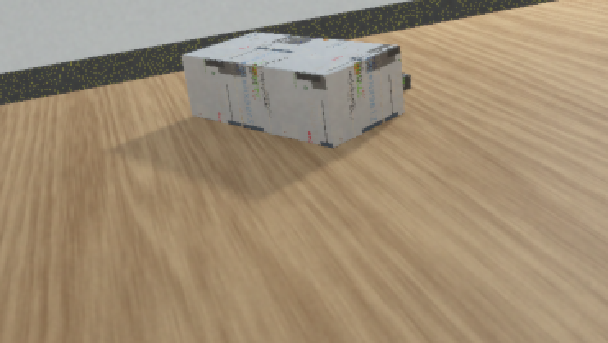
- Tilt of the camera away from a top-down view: 67 deg
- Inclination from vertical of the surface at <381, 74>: 0 deg
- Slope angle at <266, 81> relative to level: 90 deg
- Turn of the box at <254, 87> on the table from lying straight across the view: 44 deg
